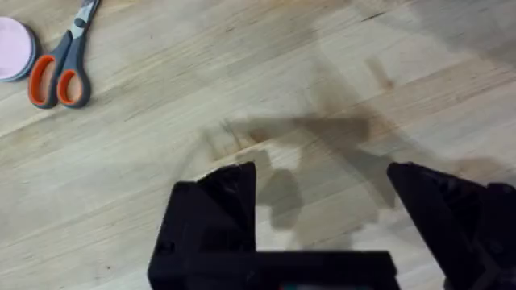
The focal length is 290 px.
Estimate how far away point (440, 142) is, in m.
0.35
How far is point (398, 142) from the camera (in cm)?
35.1
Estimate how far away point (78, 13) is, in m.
0.38
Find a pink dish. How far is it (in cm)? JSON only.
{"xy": [14, 50], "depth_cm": 37.7}
